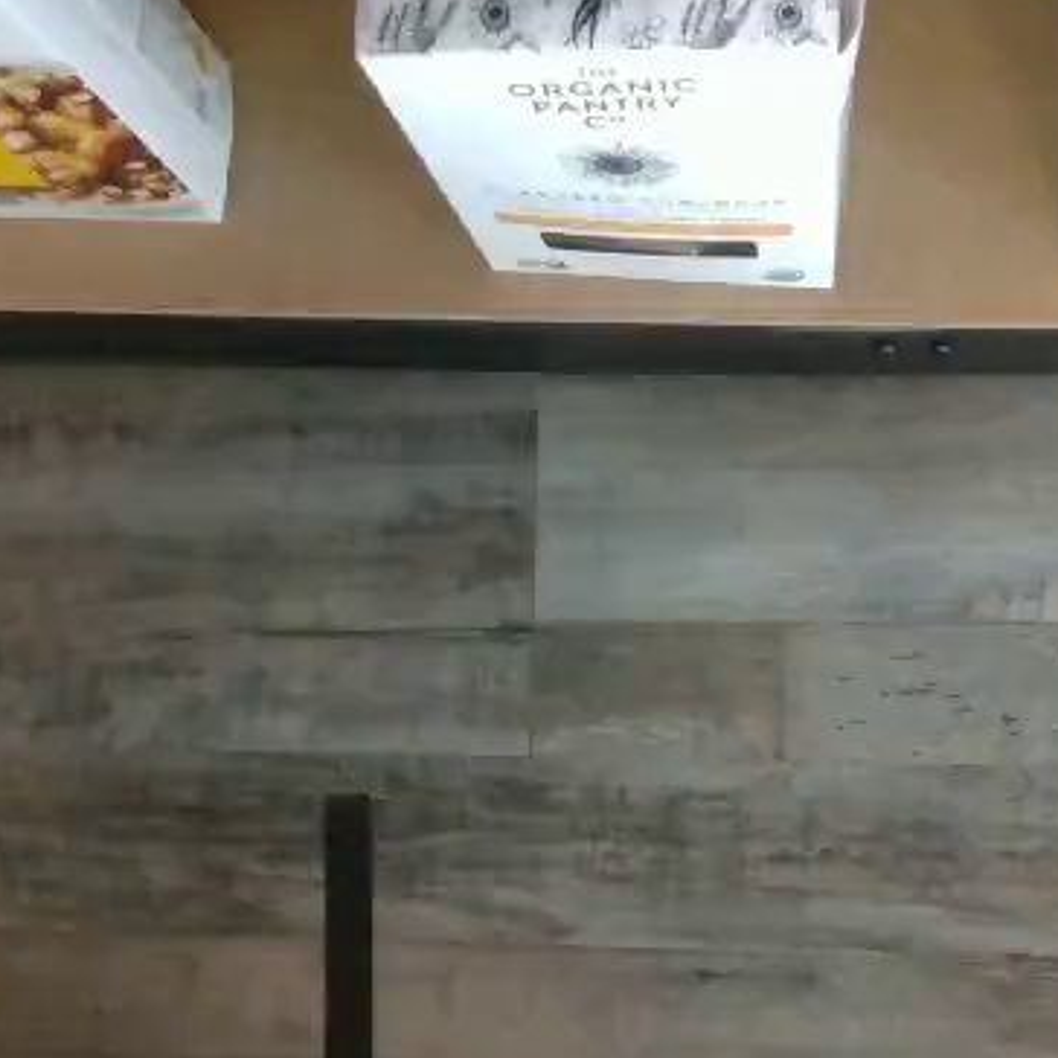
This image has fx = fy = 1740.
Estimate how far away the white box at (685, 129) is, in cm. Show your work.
Real size ~ 12.1 cm
Opposite edges: (402, 129), (850, 129)
Apparent size = 850 - 402 = 448 px
Depth = focal length * real size / apparent size = 1740 * 12.1 / 448 = 47.0 cm
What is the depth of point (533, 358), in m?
0.667
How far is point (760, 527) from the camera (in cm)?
67.3
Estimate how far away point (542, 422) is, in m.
0.685
